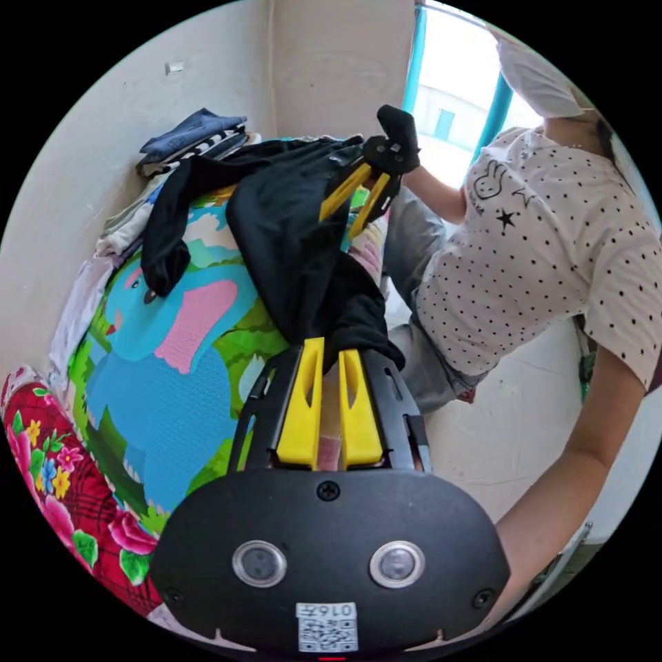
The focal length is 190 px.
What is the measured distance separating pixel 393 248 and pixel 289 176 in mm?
352

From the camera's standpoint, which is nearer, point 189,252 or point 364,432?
point 364,432

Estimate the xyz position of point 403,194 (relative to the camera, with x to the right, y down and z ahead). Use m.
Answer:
(0.198, -0.409, 0.442)

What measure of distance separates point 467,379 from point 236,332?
48.7 centimetres

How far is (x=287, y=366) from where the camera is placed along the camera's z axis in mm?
97

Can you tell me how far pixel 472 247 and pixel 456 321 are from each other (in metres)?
0.14

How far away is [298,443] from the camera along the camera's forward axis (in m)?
0.06

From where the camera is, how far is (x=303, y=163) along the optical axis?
15.57 inches

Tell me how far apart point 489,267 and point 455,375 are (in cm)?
25.9

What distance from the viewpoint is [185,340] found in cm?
23.3

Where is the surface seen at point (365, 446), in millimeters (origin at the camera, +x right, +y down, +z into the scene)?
(11, 39, 63)

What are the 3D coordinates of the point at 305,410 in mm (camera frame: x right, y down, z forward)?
(-11, 30, 76)

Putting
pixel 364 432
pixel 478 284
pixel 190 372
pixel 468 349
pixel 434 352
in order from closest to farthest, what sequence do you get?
pixel 364 432, pixel 190 372, pixel 478 284, pixel 468 349, pixel 434 352

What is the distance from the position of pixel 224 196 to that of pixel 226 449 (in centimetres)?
56.5

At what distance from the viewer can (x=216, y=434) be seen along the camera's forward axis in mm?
187

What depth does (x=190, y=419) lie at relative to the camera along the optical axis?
0.19 metres

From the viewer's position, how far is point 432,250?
1.519 feet

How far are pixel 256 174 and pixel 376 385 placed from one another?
0.58 m

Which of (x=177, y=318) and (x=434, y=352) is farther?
(x=434, y=352)

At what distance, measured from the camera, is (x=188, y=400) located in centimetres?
20.0

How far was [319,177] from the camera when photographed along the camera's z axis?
1.230 ft

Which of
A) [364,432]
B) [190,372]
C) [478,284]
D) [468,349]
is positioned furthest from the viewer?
[468,349]
